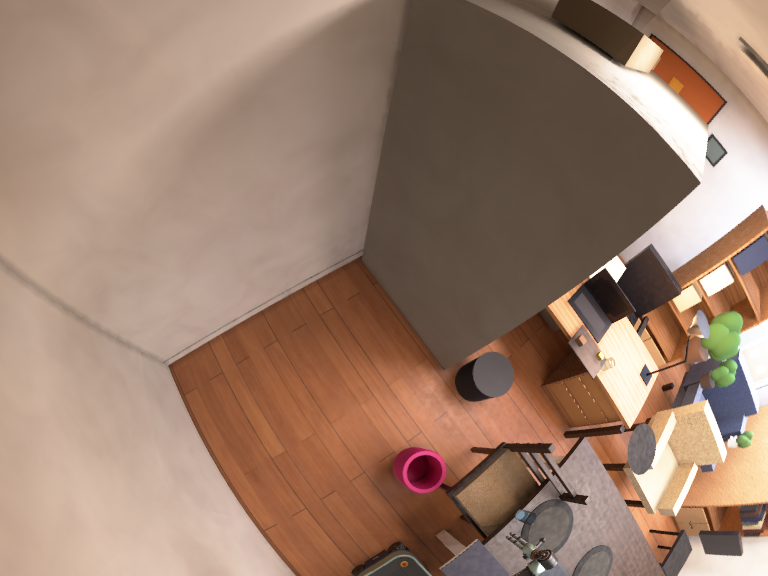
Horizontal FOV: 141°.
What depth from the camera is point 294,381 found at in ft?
7.24

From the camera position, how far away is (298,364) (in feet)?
7.43

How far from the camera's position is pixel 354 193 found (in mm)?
1920

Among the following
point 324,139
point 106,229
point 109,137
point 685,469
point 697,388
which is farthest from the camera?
point 697,388

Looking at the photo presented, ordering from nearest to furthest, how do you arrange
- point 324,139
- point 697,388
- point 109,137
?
point 109,137 → point 324,139 → point 697,388

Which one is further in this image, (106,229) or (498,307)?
(498,307)

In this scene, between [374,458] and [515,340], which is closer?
[374,458]

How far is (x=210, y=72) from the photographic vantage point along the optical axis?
0.76 m

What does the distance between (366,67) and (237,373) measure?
2.18 metres

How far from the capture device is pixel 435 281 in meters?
1.86

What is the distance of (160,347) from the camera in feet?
6.01

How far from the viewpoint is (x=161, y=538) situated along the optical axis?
2.512 ft

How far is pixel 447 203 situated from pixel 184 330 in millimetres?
1907

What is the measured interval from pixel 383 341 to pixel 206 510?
177.0 cm

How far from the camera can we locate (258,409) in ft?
6.79

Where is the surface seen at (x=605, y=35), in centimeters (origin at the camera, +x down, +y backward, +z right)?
(-102.8, -74.4, 90.2)

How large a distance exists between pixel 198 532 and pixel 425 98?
2.32 metres

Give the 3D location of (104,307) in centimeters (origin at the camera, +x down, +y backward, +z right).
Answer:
(10.3, -118.9, -147.9)

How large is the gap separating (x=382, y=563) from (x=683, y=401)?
313.5cm

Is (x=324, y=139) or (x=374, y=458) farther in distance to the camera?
(x=374, y=458)

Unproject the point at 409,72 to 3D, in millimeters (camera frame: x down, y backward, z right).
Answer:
(-928, -1126, 110)

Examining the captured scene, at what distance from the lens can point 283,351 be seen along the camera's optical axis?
2289mm

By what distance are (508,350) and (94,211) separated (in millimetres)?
2942
